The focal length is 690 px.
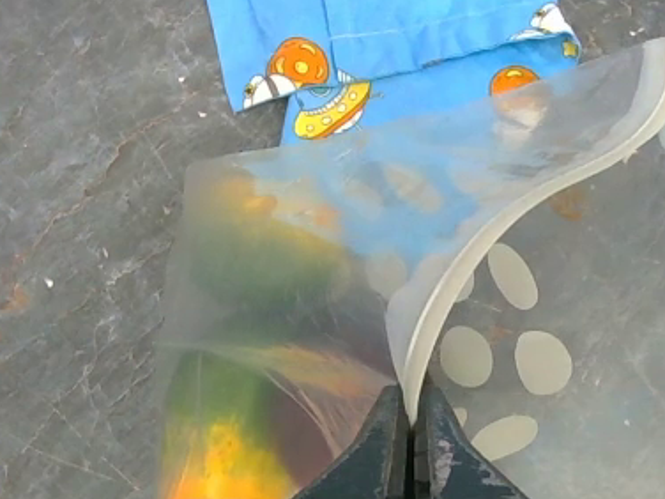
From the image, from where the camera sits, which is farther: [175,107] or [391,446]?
[175,107]

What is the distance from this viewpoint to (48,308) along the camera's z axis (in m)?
0.39

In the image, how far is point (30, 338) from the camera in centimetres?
38.4

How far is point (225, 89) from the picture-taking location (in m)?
0.41

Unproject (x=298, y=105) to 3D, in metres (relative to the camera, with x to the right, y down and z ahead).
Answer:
(-0.018, -0.079, 0.397)

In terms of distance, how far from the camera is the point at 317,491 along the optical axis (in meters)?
0.09

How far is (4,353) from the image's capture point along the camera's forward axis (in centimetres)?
38.3

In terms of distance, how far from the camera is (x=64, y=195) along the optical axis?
15.77 inches

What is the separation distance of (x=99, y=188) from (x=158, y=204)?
0.108 ft

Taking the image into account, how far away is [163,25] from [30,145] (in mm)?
100

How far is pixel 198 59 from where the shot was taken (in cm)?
41.4

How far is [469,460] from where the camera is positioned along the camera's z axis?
96 mm

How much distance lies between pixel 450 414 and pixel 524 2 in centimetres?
33.7

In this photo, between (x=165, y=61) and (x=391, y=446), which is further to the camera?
(x=165, y=61)

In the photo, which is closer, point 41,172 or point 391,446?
point 391,446

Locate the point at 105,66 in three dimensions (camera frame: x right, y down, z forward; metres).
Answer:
(-0.126, -0.102, 0.416)

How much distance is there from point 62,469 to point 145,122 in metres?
0.19

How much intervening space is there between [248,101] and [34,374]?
0.19 m

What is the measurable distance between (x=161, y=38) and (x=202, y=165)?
0.08 metres

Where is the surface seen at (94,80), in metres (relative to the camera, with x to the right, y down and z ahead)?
(-0.131, -0.093, 0.414)

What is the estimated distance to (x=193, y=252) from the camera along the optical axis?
381 mm
